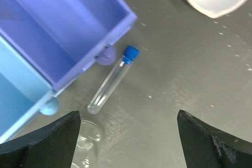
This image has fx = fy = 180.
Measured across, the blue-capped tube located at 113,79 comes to 1.5 centimetres.
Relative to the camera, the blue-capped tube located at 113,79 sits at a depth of 20.3 centimetres.
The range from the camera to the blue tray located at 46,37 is 17.5 centimetres.
